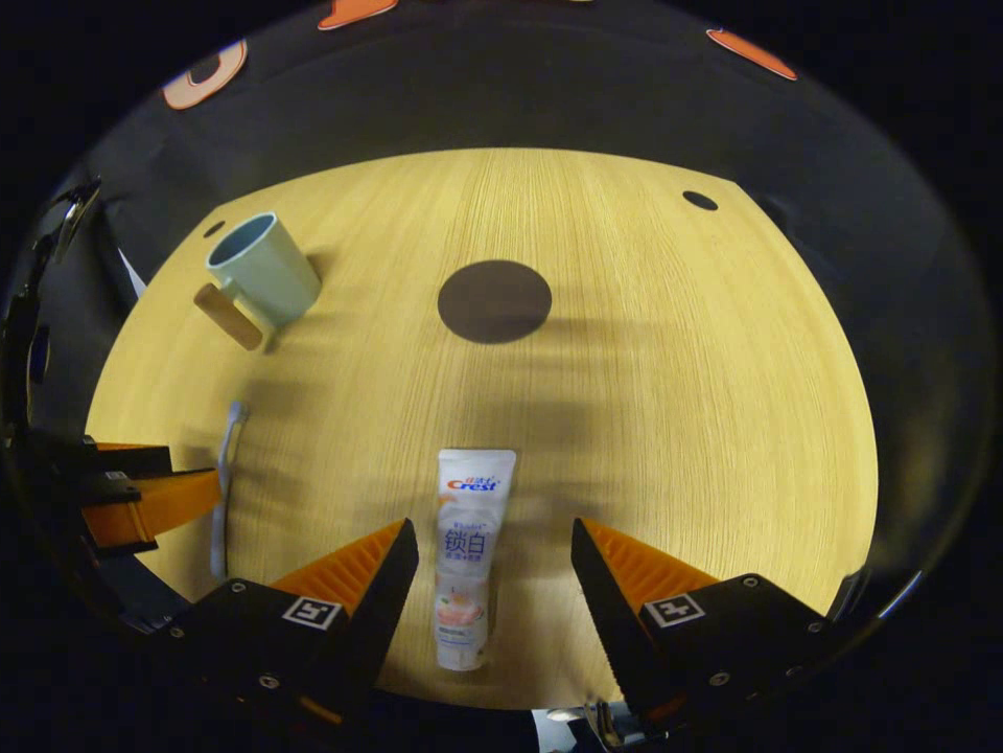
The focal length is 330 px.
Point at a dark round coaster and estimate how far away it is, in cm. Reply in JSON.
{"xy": [492, 294], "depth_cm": 25.0}
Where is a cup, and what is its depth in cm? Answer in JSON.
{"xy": [260, 268], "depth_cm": 18.8}
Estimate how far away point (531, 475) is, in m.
0.194
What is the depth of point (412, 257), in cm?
27.6
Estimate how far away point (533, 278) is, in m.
0.255
